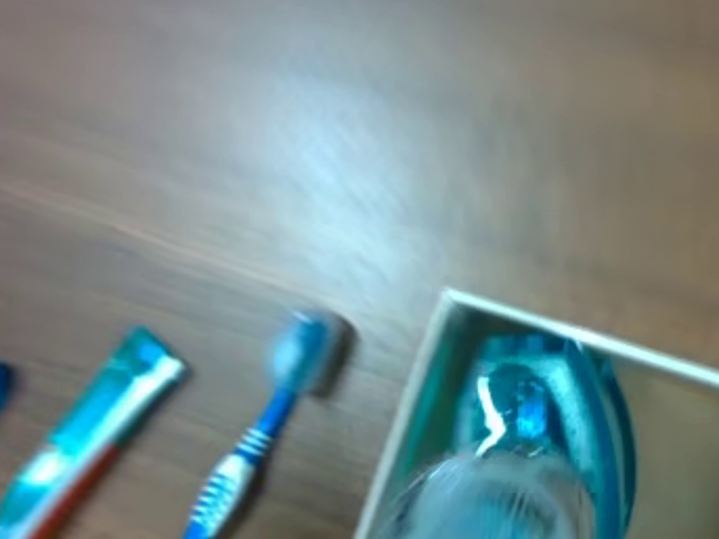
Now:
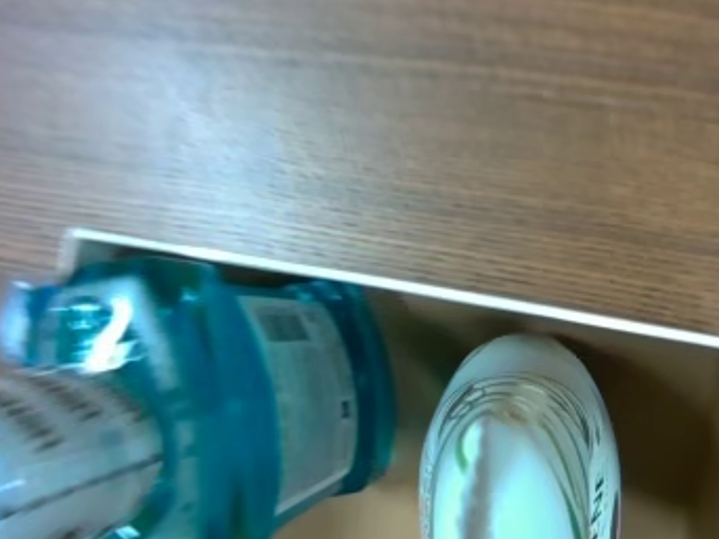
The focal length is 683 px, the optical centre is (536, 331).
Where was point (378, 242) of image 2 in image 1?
[637, 325]
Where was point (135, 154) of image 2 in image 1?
[415, 209]
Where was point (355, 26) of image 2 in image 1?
[643, 120]
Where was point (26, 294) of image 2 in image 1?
[302, 325]
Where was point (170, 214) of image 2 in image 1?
[439, 270]
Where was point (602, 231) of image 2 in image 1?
out of view
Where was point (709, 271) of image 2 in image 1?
out of view
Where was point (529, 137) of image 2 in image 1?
out of view
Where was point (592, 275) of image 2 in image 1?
out of view
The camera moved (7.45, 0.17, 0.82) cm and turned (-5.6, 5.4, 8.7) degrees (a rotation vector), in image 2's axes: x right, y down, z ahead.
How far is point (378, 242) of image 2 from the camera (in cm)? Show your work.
In image 1: (637, 325)
Lens distortion: small
Without the rotation = (637, 325) rotated by (5.6, -5.4, -8.7) degrees = (565, 248)
Disparity in x = 565 − 378 = 187 px
Pixels from centre = 565 − 536 = 29 px
Depth = (focal length × move right − pixels from centre × move ahead) / disparity = (683 × 7.45 − 29 × 0.82) / 187 = (5088.35 − 23.78) / 187 = 5064.57 / 187 = 27.1 cm
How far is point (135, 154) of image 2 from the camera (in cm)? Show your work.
In image 1: (415, 209)
Lens distortion: small
Without the rotation = (415, 209) rotated by (5.6, -5.4, -8.7) degrees = (321, 161)
Disparity in x = 321 − 135 = 186 px
Pixels from centre = 321 − 536 = -215 px
Depth = (focal length × move right − pixels from centre × move ahead) / disparity = (683 × 7.45 − (-215) × 0.82) / 186 = (5088.35 − (-176.3)) / 186 = 5264.65 / 186 = 28.3 cm
